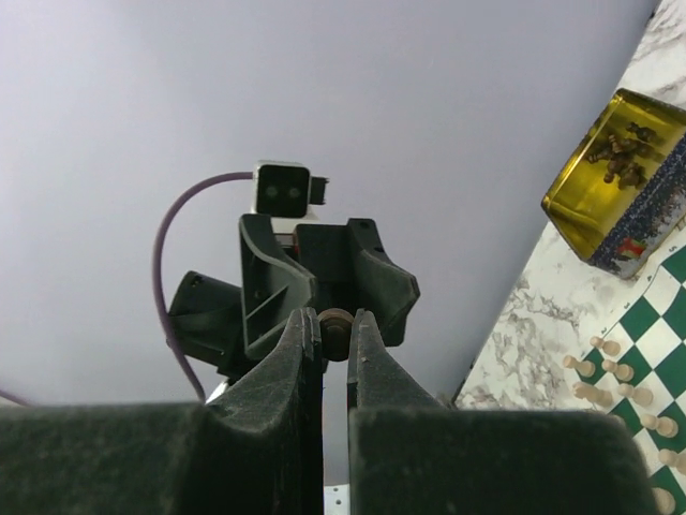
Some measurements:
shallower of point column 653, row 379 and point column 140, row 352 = point column 653, row 379
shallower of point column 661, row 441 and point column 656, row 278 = point column 661, row 441
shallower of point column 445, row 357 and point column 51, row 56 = point column 51, row 56
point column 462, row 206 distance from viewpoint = 743 mm
